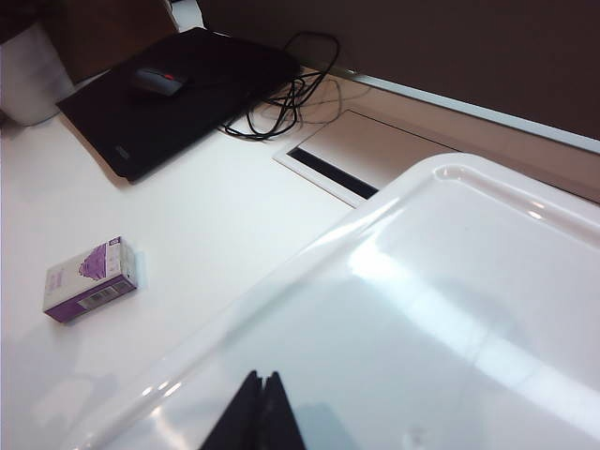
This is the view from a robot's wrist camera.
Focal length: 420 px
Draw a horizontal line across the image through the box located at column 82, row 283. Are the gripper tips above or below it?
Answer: below
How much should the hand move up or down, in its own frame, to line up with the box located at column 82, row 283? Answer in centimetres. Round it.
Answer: 15 down
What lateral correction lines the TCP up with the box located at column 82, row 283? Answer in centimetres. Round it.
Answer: 19 to the left
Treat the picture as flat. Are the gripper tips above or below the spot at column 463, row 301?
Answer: below
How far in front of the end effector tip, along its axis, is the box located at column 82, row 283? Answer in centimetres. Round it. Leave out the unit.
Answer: 22
